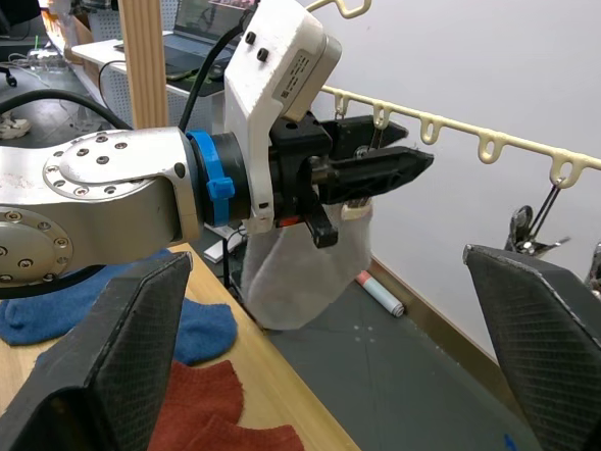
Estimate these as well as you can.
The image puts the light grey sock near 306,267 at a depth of 31.6 centimetres.
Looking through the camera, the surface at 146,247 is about 20.9 centimetres away.
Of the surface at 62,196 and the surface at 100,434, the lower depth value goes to the surface at 100,434.
